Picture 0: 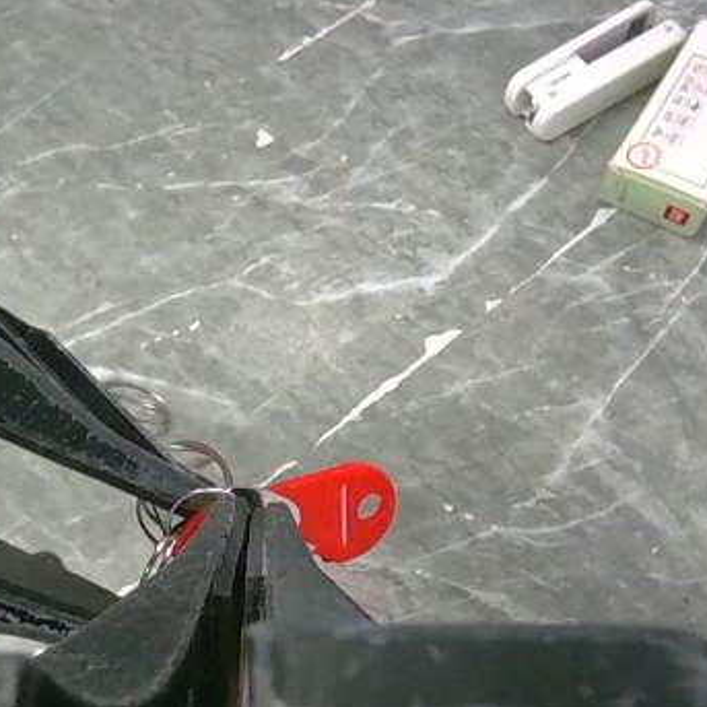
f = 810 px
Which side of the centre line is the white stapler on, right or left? Right
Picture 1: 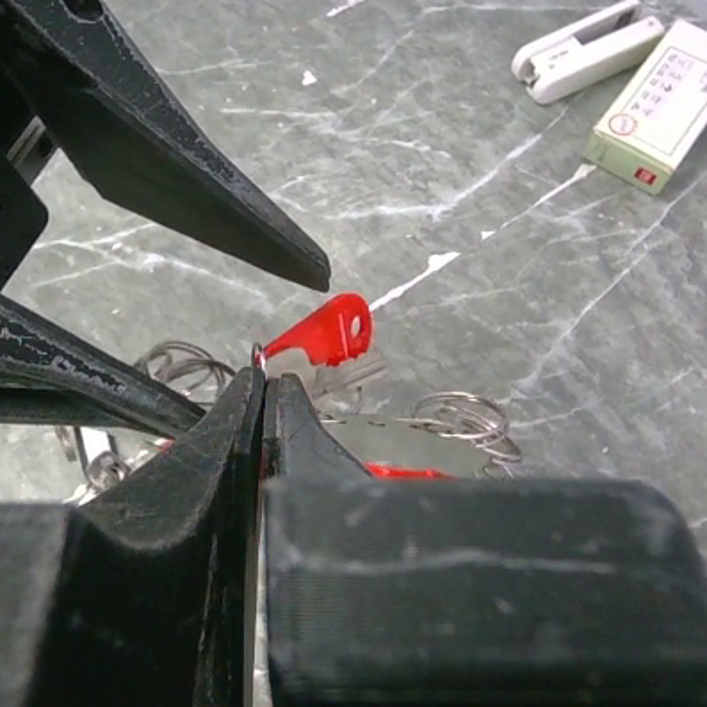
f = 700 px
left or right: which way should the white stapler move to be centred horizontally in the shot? Left
